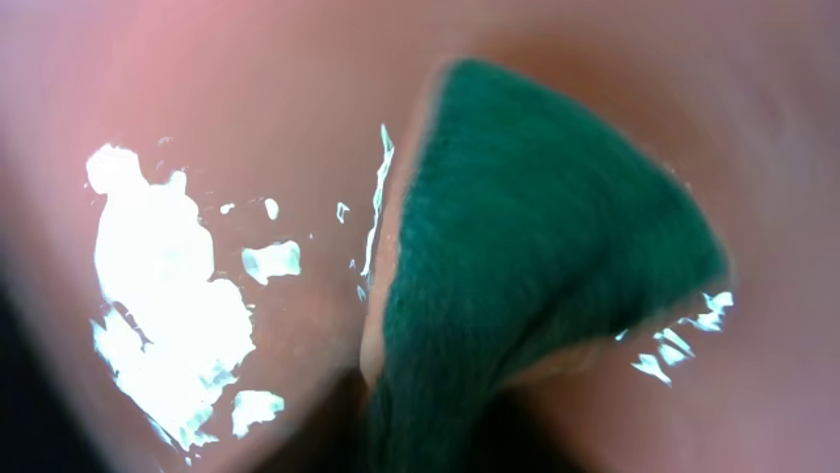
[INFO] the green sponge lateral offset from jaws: 3 centimetres right.
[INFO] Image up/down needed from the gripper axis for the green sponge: Up.
